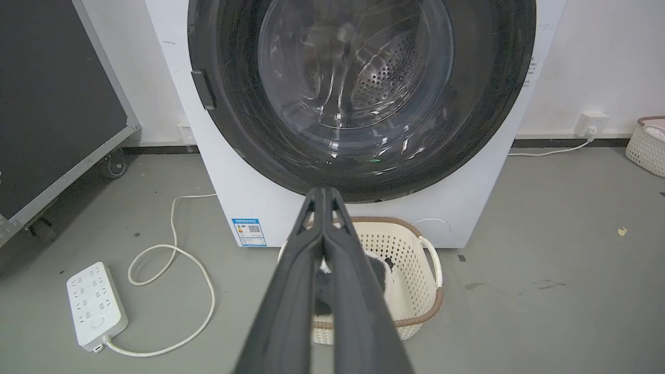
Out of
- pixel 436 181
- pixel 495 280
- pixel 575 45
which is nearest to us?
pixel 436 181

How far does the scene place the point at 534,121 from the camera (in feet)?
3.229

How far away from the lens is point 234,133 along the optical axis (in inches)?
17.33

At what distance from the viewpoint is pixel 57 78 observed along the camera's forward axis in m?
0.749

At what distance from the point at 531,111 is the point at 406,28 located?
2.870ft

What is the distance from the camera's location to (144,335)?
549 millimetres

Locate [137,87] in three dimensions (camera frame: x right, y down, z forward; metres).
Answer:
(-0.772, -0.375, 0.990)

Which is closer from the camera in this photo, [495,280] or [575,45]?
[495,280]

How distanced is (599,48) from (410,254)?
1001 mm

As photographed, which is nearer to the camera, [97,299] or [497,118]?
[497,118]

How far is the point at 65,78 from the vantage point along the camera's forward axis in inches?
30.58

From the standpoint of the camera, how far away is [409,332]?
18.26 inches

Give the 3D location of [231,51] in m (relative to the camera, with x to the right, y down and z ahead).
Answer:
(-0.149, -0.196, 0.379)

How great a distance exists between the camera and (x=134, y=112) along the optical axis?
41.50 inches

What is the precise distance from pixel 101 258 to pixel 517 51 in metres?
1.090

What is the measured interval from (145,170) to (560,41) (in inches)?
65.48

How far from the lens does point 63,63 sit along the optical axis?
0.764 m

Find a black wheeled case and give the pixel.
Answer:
(51,104)
